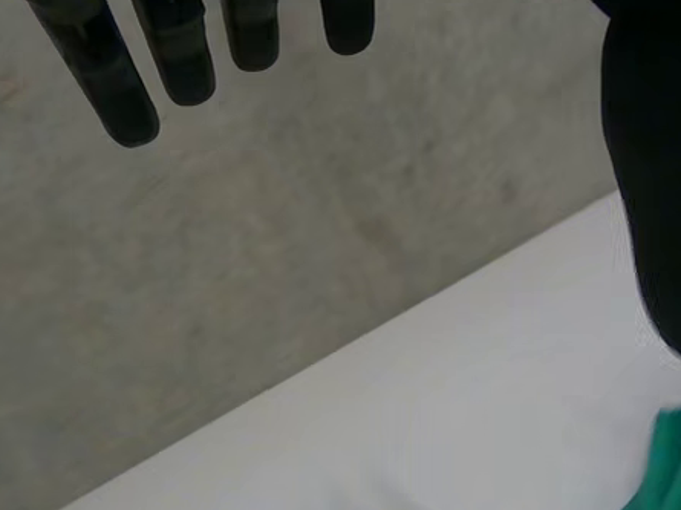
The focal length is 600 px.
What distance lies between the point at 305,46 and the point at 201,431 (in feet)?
1.472

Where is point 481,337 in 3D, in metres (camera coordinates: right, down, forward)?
(0.130, 0.077, 0.549)

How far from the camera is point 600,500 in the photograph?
0.967ft

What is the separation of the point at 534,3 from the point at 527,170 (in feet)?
0.678

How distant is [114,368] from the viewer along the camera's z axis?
660mm

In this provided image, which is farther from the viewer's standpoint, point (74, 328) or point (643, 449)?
point (74, 328)

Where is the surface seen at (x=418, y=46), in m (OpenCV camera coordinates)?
(0.093, -0.246, 0.716)

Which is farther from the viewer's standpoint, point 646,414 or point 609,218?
point 609,218

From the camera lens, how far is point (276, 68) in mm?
678

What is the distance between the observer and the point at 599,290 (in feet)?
1.708

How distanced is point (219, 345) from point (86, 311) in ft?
0.475

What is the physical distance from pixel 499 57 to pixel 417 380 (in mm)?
437

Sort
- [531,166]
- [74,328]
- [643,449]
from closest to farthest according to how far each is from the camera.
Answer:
[643,449], [74,328], [531,166]

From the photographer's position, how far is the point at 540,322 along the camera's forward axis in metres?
0.516

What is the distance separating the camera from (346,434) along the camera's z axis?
49.5cm

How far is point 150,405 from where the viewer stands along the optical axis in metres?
0.672

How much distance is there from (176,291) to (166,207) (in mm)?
93

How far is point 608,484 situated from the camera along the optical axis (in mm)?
302

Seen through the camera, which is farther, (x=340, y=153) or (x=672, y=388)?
(x=340, y=153)

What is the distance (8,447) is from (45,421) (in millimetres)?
45

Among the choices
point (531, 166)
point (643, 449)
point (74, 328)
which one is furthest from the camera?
point (531, 166)

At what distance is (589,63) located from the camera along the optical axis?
77.6cm

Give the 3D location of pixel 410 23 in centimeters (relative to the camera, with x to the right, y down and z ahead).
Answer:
(8.3, -27.1, 71.1)
